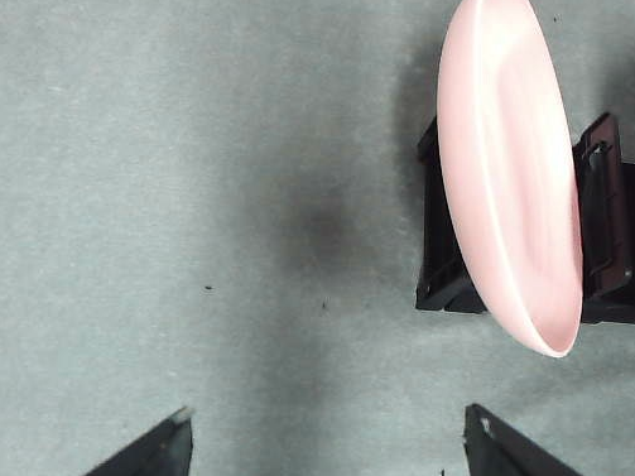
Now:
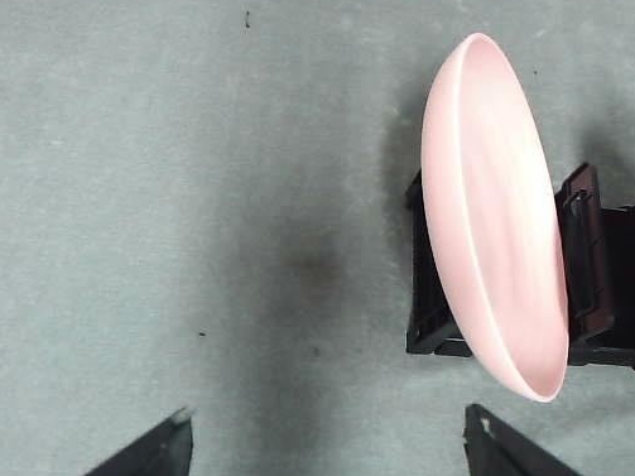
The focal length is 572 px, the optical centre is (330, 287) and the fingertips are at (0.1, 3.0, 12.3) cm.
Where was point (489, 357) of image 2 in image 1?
[502, 311]
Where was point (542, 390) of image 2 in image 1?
[553, 347]
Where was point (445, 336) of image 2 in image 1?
[454, 292]
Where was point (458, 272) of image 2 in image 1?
[476, 230]
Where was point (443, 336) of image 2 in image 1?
[453, 292]
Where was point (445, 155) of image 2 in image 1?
[462, 106]
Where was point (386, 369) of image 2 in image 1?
[396, 325]
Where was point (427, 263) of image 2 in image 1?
[439, 218]
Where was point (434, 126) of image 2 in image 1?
[451, 75]
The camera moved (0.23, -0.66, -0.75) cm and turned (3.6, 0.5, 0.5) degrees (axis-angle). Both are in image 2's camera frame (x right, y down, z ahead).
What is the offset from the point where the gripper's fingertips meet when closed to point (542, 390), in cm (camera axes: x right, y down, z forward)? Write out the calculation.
Same point in image 1: (553, 347)
Lens distortion: small
Corrected for the turn = (553, 347) rotated by (-3.6, -0.5, -0.5) degrees = (550, 381)
Shift in y = 381 − 390 = -9 px, too small to triangulate
Depth by eye ≈ 29.9 cm
Right of the camera = (x − centre x) × depth / focal length = (542 − 330) × 29.9 / 572 = 11.1 cm
Down from the camera = (y − centre y) × depth / focal length = (390 − 287) × 29.9 / 572 = 5.4 cm
Offset = (right, down, depth) − fingertips = (11.1, 5.4, 29.9) − (0.1, 3.0, 12.3) = (11.0, 2.4, 17.6) cm
Between the fingers? no
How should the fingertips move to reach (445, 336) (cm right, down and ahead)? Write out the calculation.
Same point in image 1: (454, 292)
Lens distortion: small
Corrected for the turn = (454, 292) rotated by (-3.6, -0.5, -0.5) degrees = (449, 327)
Shift in y = 327 − 336 = -9 px, too small to triangulate
Depth by eye ≈ 33.4 cm
Right of the camera = (x − centre x) × depth / focal length = (445 − 330) × 33.4 / 572 = 6.7 cm
Down from the camera = (y − centre y) × depth / focal length = (336 − 287) × 33.4 / 572 = 2.9 cm
Offset = (right, down, depth) − fingertips = (6.7, 2.9, 33.4) − (0.1, 3.0, 12.3) = (6.6, -0.1, 21.1) cm
Between the fingers? no
